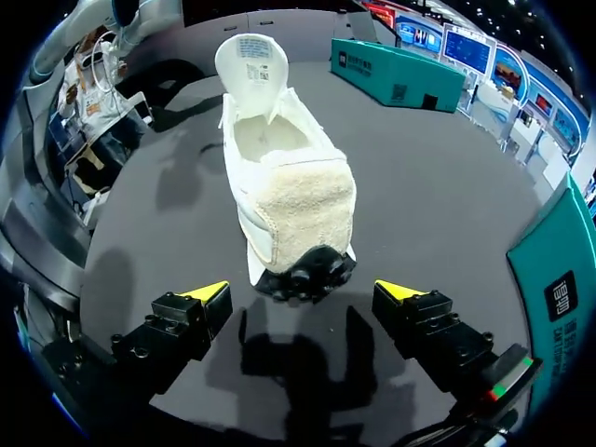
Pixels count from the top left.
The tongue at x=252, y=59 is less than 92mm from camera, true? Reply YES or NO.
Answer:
NO
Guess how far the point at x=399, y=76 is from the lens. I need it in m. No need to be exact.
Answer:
Looks like 0.32m.
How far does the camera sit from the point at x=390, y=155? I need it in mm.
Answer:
269mm, roughly.
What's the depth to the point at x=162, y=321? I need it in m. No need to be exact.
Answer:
0.06m.
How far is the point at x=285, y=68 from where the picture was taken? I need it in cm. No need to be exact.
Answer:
The depth is 13cm.
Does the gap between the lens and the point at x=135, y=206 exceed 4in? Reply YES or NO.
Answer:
YES
